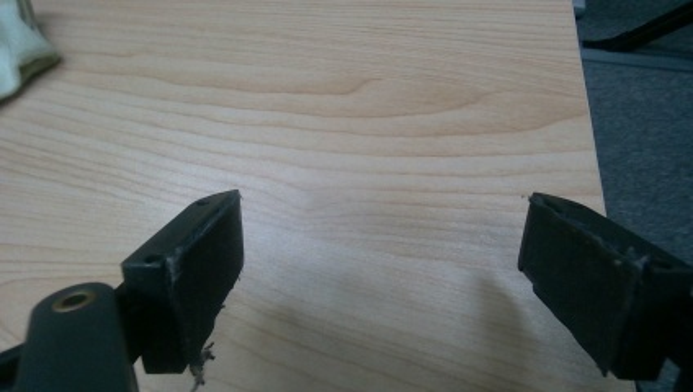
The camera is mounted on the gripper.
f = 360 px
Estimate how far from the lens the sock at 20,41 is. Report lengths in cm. 18 cm
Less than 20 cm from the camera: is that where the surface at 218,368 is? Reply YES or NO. YES
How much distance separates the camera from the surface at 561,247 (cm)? 8 cm
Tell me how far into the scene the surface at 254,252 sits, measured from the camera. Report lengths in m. 0.12 m
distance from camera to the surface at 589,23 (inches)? 44 in
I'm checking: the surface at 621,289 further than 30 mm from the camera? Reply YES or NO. YES
